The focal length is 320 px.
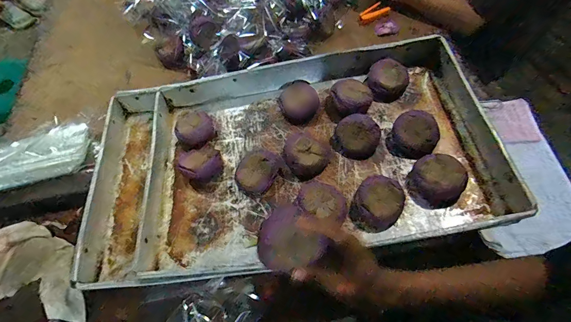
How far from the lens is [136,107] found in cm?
71.6

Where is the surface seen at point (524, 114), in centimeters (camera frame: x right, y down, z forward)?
(53.1, -10.3, 71.0)

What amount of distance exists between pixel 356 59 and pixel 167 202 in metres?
0.489

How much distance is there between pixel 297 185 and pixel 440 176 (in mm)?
248

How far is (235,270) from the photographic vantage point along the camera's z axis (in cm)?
48.3

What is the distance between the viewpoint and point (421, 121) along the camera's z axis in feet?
1.926

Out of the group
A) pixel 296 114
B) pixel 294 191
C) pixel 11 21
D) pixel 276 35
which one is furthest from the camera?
pixel 11 21

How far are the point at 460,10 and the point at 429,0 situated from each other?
0.094 meters

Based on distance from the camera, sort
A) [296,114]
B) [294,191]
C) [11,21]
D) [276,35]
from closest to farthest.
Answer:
[294,191]
[296,114]
[276,35]
[11,21]

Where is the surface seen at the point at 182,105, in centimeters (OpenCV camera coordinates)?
(-23.4, -12.5, 72.2)

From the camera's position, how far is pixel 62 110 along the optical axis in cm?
81.4

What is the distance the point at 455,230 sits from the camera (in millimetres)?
465

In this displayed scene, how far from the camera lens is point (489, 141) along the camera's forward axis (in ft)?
1.926

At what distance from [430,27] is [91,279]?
104.3 cm

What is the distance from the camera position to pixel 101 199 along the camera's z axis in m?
0.639

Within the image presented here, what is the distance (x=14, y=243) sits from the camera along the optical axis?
1.842ft

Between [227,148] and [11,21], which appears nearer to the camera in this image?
[227,148]

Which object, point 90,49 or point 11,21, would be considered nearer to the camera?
point 90,49

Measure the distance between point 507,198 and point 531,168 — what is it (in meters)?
0.184

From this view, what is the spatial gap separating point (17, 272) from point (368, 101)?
70.0 centimetres

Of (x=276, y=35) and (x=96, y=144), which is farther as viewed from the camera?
(x=276, y=35)

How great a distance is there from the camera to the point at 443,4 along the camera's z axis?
926mm

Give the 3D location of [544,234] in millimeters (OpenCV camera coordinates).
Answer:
(468, 132, 577)
